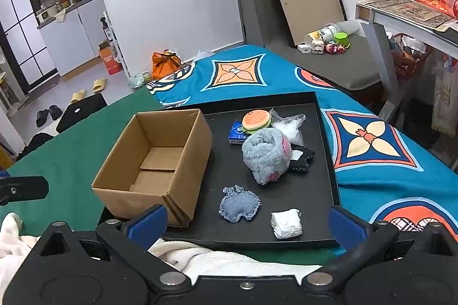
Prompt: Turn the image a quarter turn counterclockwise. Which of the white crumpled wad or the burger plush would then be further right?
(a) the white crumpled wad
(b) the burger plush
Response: (a)

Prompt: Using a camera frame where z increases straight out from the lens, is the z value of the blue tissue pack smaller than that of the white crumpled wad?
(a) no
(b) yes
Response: (a)

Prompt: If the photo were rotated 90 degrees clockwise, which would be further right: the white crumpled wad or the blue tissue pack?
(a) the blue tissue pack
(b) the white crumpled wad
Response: (a)

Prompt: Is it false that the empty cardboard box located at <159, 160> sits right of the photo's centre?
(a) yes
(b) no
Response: (a)

